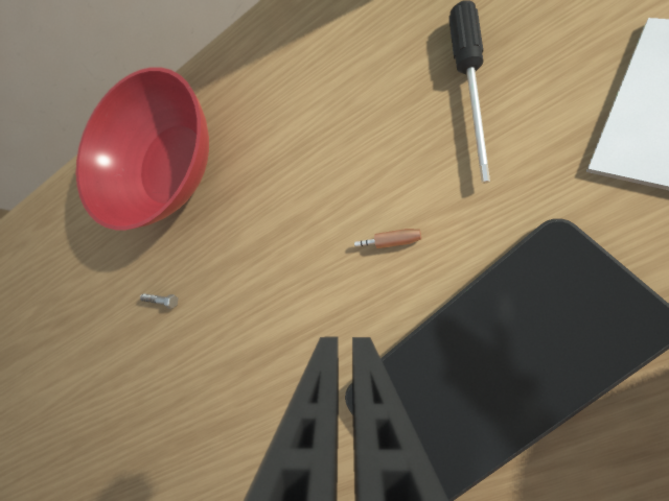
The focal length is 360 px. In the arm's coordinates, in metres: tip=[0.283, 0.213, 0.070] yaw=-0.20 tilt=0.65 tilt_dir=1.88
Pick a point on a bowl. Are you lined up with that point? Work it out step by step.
Bowl: pixel (142, 150)
Spot straight below the gripper: (419, 333)
Offset right in the picture ~ -0.228 m
Offset up in the picture ~ 0.146 m
Picture right, in the arm's axes = (cos(yaw), sin(yaw)) = (cos(-0.20), sin(-0.20)) = (0.980, -0.199)
Picture up, in the arm's axes = (-sin(yaw), cos(yaw)) = (0.199, 0.980)
Move = offset right * picture right + offset up * picture up = -0.228 * (0.980, -0.199) + 0.146 * (0.199, 0.980) = (-0.194, 0.188) m
Target = tip + move = (0.283, 0.213) + (-0.194, 0.188) = (0.089, 0.401) m
Distance to move = sqrt((-0.194)**2 + 0.188**2) = 0.270 m
Lined up (within 0.02 m)? 0.270 >= 0.02, so no
